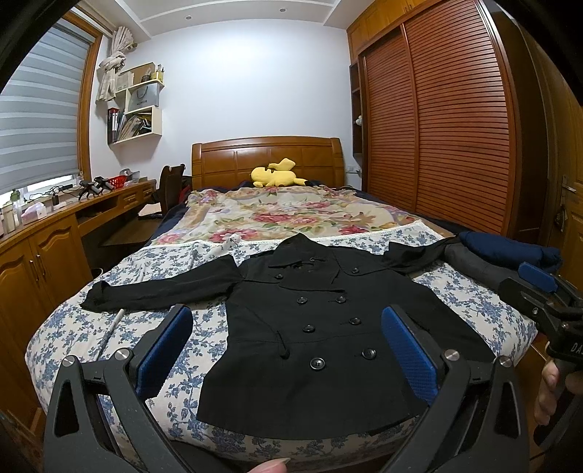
Which is at less depth: point (247, 270) or point (178, 185)?
(a) point (247, 270)
(b) point (178, 185)
=> a
I'd like the distance from the camera to point (419, 393).
(a) 32 millimeters
(b) 62 millimeters
=> b
Answer this for the image: point (410, 151) closer to the camera than point (144, 307)?
(a) No
(b) Yes
=> a
Judging from the image, how far is point (419, 207) from point (144, 307)?
(a) 787 millimeters
(b) 1327 millimeters
=> b
